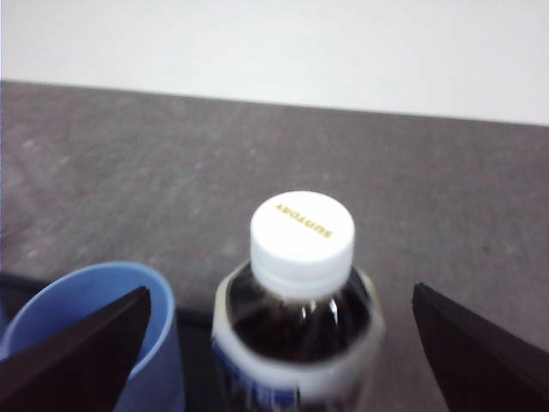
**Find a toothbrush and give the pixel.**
Toothbrush not found

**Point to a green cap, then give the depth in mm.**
Not in this picture

